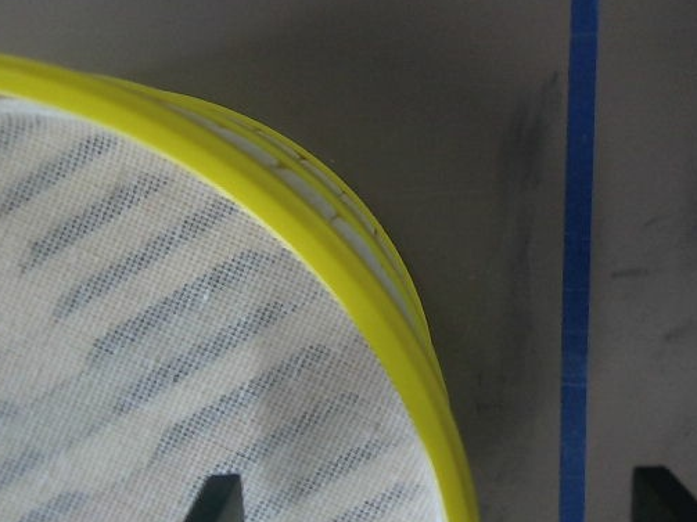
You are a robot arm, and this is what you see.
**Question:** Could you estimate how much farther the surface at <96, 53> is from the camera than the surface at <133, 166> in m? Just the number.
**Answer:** 0.083

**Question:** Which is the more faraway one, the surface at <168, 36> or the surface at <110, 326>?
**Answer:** surface at <168, 36>

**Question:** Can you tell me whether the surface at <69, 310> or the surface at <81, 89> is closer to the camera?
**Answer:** surface at <81, 89>

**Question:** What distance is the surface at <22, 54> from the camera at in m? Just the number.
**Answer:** 0.236

